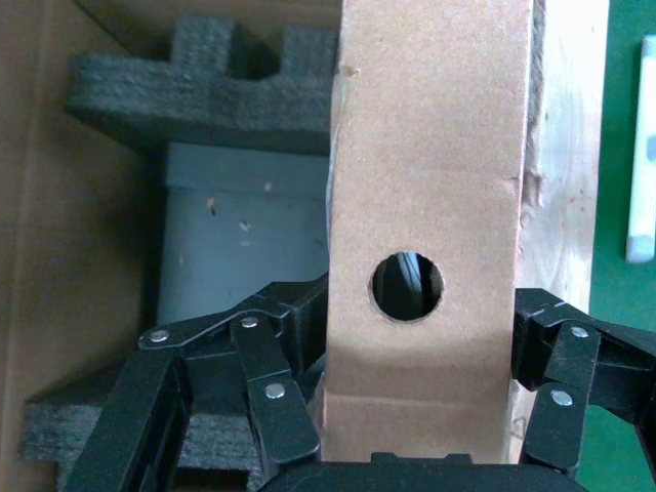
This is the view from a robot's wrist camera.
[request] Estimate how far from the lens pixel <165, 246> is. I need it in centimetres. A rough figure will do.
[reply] 45cm
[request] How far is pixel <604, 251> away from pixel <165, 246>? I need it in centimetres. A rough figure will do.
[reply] 118cm
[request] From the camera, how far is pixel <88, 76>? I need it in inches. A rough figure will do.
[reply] 14in
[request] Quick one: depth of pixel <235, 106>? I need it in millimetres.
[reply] 366mm
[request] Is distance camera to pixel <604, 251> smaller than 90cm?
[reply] no
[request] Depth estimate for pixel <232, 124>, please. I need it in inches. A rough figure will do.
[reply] 14in
